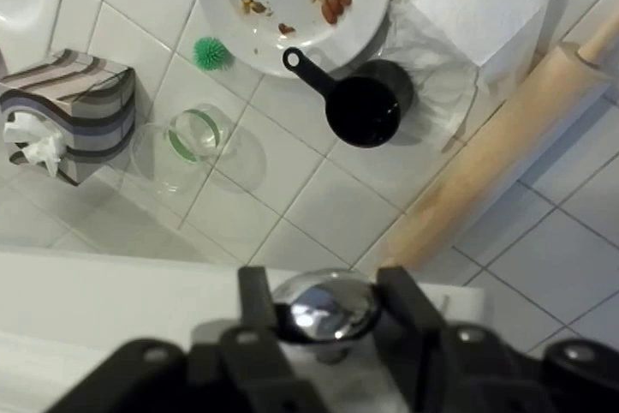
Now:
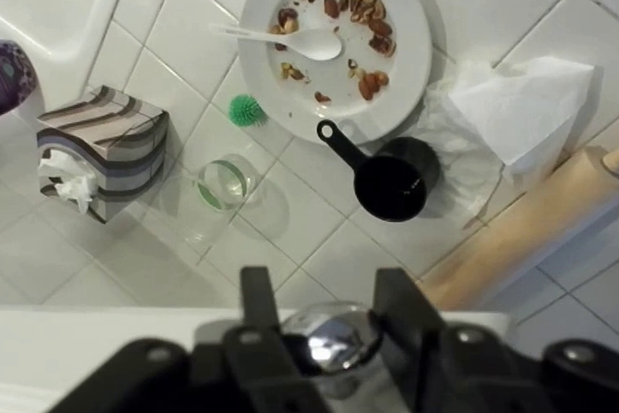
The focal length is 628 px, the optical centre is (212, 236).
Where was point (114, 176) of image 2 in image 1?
[81, 134]
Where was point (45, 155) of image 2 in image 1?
[9, 119]
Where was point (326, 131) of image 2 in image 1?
[292, 59]
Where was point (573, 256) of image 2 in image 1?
[558, 166]
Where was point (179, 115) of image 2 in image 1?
[145, 70]
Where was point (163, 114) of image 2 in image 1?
[129, 70]
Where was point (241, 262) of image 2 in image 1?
[223, 220]
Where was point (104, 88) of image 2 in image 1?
[66, 51]
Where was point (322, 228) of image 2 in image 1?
[300, 171]
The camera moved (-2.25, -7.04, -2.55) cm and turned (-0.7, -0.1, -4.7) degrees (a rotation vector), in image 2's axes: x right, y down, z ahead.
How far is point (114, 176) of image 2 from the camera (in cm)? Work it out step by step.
Match in image 1: (81, 134)
Lens distortion: small
Without the rotation = (81, 134) rotated by (0.7, 0.1, 4.7) degrees = (91, 116)
Shift in y = 116 − 176 = -60 px
Pixels from centre = 116 − 236 = -120 px
Depth = (focal length × move down − pixels from centre × move ahead) ÷ shift = (628 × (-7.04) − (-120) × (-2.55)) ÷ (-60) = (-4421.12 − 306) ÷ (-60) = -4727.12 ÷ (-60) = 78.8 cm
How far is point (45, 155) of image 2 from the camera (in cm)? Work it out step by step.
Match in image 1: (9, 119)
Lens distortion: small
Without the rotation = (9, 119) rotated by (0.7, 0.1, 4.7) degrees = (20, 95)
Shift in y = 95 − 155 = -60 px
Pixels from centre = 95 − 236 = -141 px
Depth = (focal length × move down − pixels from centre × move ahead) ÷ shift = (628 × (-7.04) − (-141) × (-2.55)) ÷ (-60) = (-4421.12 − 359.55) ÷ (-60) = -4780.67 ÷ (-60) = 79.7 cm
